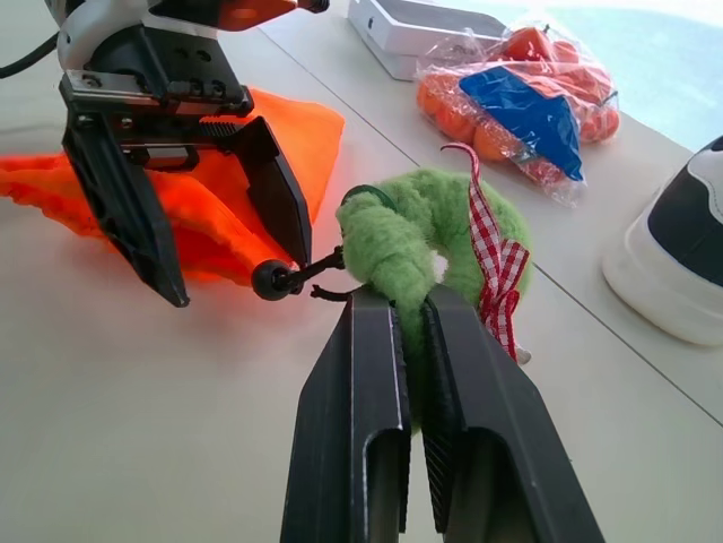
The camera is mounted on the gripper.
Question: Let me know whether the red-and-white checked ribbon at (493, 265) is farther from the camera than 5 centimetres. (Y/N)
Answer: Y

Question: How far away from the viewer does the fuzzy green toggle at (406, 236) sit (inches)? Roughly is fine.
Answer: 4 inches

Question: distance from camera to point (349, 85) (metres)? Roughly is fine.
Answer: 0.45 metres

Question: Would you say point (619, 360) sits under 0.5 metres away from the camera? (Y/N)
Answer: Y

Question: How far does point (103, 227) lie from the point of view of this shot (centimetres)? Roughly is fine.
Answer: 16 centimetres

